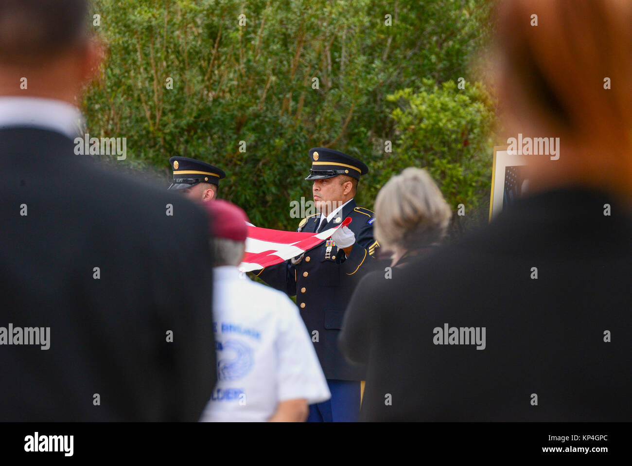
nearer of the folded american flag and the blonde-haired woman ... The blonde-haired woman
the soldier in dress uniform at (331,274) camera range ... 491 centimeters
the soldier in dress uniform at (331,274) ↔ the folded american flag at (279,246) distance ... 26 centimeters
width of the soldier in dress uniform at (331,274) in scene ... 47 centimeters
